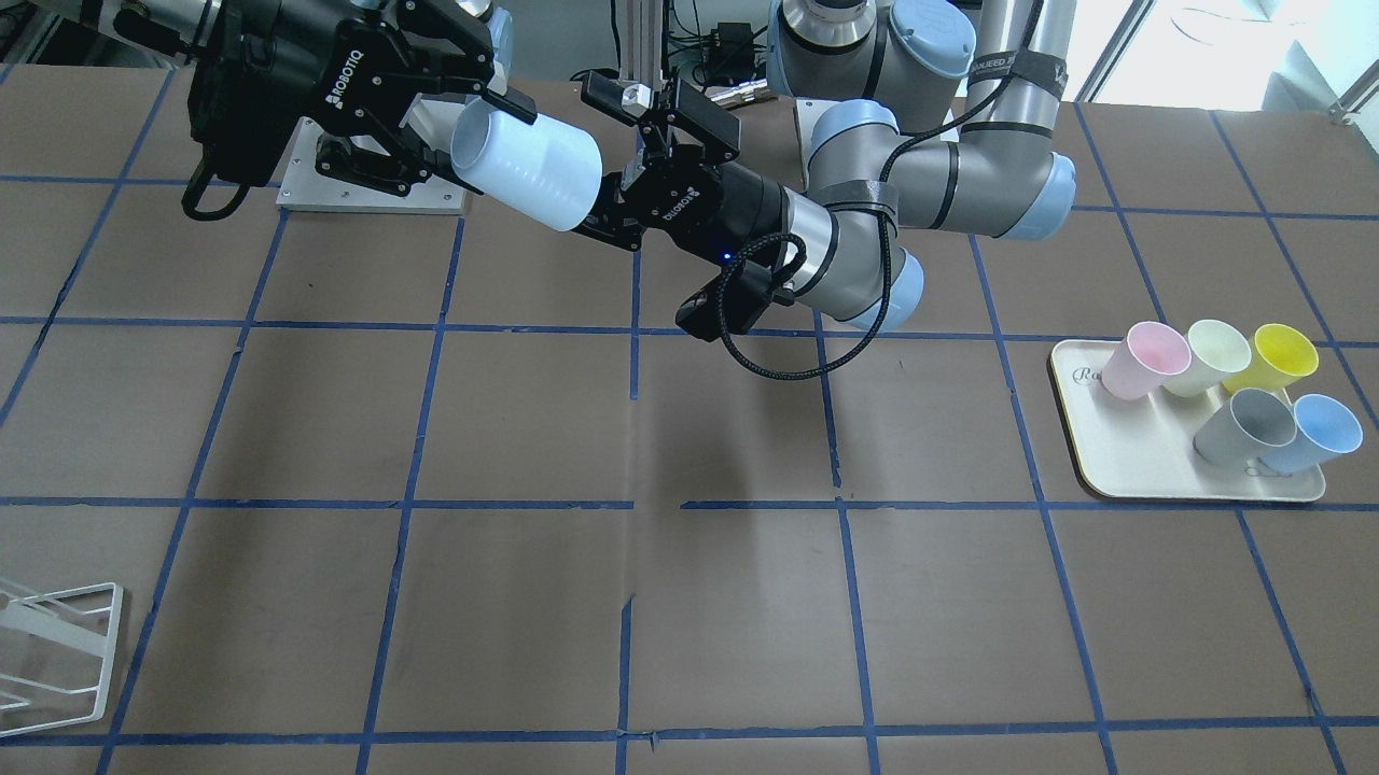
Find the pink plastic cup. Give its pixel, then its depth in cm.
(1150, 354), 93.5 cm
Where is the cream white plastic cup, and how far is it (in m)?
(1217, 351), 0.931 m
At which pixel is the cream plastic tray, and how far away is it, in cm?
(1142, 447), 91.4 cm
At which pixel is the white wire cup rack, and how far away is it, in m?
(83, 621), 0.755 m
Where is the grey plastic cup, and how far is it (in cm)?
(1242, 430), 85.8 cm
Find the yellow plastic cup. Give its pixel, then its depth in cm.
(1280, 354), 93.2 cm
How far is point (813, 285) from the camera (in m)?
0.583
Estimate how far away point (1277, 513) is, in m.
0.884
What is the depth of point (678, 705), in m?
0.746
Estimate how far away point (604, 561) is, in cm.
82.1
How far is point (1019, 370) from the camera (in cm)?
96.5
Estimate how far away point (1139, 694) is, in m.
0.773
